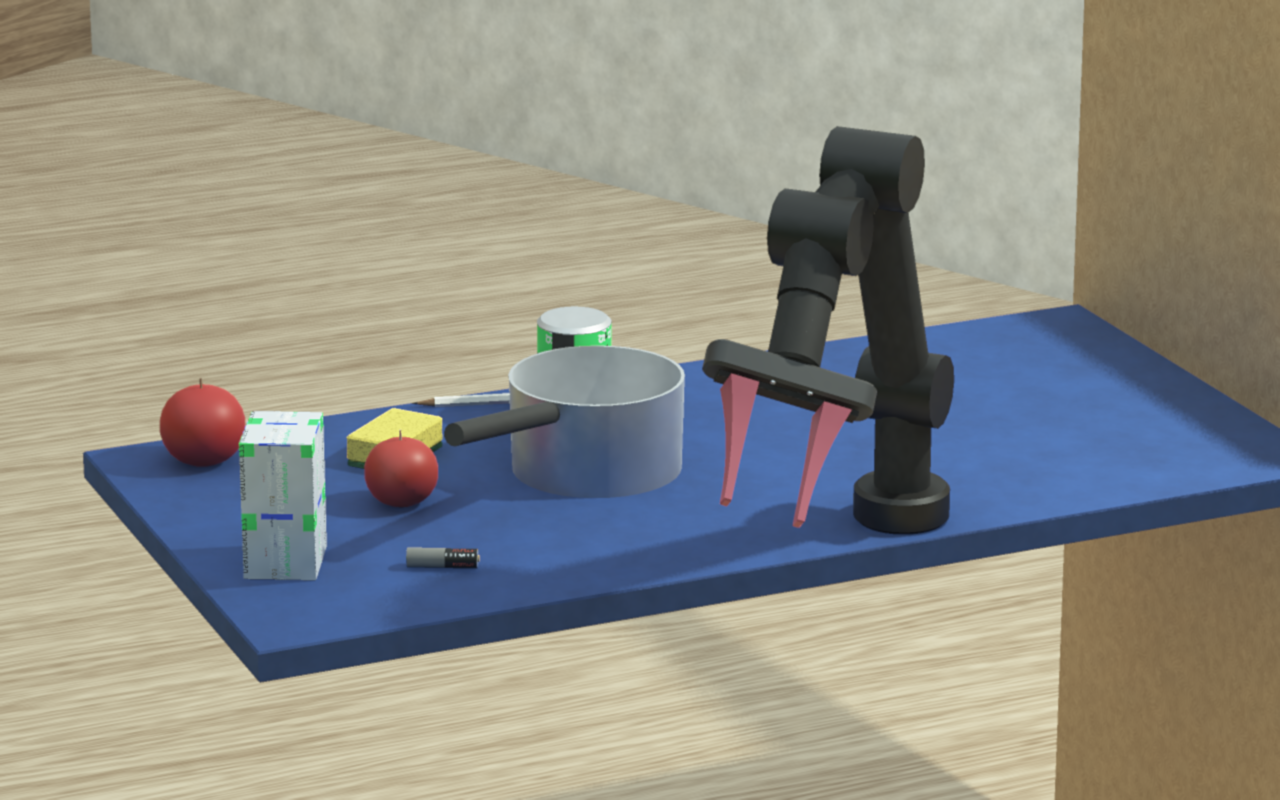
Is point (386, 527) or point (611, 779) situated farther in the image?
point (611, 779)

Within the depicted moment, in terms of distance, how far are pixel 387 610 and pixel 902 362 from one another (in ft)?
1.736

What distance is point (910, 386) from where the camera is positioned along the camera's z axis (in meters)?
3.951

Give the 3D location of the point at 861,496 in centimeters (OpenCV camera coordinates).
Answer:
(20.7, 9.0, 400.3)

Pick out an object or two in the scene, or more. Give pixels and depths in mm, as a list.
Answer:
- box (283,495): 3865 mm
- pencil (466,400): 4315 mm

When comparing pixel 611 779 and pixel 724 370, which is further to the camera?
pixel 611 779

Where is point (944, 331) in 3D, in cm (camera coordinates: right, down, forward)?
(32.3, -7.3, 453.1)

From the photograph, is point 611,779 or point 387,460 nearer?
point 387,460

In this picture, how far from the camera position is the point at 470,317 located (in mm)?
6579

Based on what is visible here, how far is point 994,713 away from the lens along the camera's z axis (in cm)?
520.8

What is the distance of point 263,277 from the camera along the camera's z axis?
675.9 centimetres

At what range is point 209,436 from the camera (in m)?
4.119

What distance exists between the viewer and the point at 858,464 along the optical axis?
4.166 m

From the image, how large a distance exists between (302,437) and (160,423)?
1.068ft

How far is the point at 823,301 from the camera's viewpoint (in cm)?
374.7

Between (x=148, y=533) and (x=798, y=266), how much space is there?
0.700 meters

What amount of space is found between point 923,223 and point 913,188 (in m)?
2.988

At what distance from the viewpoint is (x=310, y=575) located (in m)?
3.891
